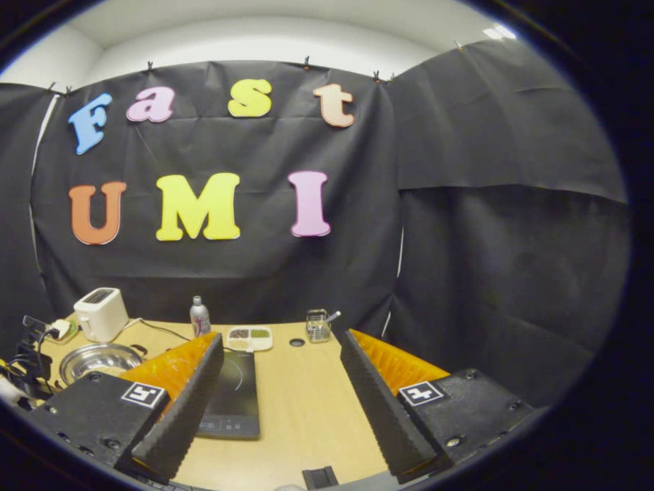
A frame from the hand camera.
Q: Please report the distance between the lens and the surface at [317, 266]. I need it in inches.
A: The surface at [317, 266] has a depth from the camera of 38.5 inches.
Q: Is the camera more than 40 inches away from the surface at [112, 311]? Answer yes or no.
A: no
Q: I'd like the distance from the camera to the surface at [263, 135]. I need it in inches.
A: The z-distance from the camera to the surface at [263, 135] is 33.4 inches.
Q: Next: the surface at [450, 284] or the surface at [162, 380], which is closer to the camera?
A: For the surface at [450, 284] versus the surface at [162, 380], closer to the camera is the surface at [162, 380].
